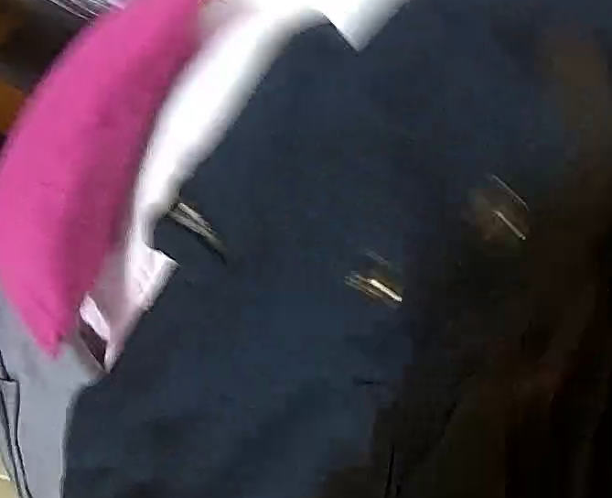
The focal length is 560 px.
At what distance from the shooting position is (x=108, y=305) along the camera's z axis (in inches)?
26.16

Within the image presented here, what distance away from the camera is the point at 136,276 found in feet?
2.004

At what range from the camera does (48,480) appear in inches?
25.51

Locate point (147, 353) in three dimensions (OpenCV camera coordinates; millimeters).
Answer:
(-102, 64, 343)

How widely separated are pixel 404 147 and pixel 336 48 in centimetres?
10.1

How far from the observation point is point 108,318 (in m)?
0.680

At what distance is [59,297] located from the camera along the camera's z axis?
527mm

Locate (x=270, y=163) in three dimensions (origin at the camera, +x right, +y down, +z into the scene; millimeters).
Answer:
(-19, -43, 283)

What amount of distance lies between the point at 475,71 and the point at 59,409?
2.185 ft

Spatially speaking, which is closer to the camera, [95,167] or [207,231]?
[207,231]

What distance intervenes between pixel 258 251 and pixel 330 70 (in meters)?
0.093

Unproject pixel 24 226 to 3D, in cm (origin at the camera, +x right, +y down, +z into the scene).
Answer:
(-29.0, -2.5, 52.4)

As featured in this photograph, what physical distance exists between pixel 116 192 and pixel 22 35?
1.977ft

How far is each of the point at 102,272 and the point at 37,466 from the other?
0.931ft

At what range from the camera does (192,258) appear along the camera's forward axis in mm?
326

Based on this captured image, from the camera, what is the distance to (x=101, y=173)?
0.527 m

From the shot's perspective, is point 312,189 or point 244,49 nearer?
point 312,189

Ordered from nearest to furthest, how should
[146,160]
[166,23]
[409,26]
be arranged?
[409,26] → [166,23] → [146,160]

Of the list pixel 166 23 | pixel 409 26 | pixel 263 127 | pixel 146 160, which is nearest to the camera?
pixel 409 26

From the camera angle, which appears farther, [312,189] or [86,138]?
[86,138]

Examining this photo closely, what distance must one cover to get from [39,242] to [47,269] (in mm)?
28

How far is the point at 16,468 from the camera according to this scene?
2.230ft

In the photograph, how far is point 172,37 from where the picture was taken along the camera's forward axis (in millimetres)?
501
